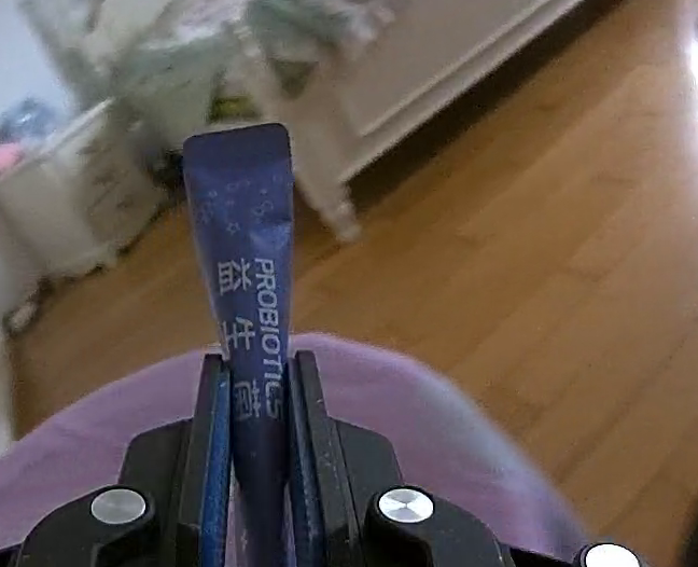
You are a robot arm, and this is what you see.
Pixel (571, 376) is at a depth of 1.13 metres.
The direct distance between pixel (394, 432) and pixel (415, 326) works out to 1.09 metres.
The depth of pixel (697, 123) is 1.52 metres.
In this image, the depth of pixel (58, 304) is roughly 2.74 metres.
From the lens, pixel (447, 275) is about 1.56 metres away.
